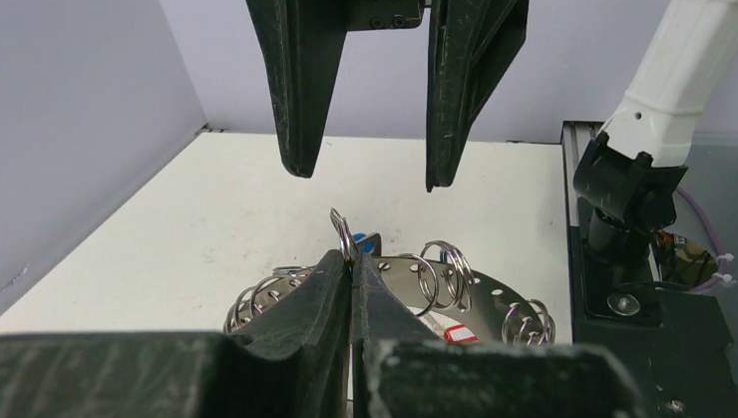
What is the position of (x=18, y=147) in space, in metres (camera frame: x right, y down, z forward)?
(-0.505, -0.089, 0.610)

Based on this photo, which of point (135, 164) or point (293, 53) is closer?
point (293, 53)

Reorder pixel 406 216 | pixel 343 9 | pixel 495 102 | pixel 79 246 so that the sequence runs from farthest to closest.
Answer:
1. pixel 495 102
2. pixel 79 246
3. pixel 406 216
4. pixel 343 9

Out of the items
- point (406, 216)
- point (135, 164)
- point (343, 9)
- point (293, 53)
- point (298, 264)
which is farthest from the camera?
point (135, 164)

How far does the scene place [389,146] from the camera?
769 mm

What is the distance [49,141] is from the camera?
0.650 meters

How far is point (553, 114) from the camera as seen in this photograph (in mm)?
735

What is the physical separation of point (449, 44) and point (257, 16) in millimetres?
64

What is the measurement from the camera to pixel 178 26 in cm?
84.3

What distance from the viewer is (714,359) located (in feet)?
1.297

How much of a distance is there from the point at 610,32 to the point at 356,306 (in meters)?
0.705

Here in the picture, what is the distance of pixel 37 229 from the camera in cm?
65.0

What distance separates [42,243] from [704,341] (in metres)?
0.871

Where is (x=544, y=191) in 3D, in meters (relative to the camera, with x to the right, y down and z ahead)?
(0.251, -0.026, 0.619)

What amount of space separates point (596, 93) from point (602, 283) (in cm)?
36.7

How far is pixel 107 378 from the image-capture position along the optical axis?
1.22 inches

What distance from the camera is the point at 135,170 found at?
808mm

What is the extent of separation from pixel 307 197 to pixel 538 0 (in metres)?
0.452

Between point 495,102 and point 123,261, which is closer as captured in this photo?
point 123,261

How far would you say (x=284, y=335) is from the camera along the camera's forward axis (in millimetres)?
77

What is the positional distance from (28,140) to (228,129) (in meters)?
0.405

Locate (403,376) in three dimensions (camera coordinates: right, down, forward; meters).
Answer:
(0.002, 0.012, 0.031)

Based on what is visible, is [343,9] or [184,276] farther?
[184,276]
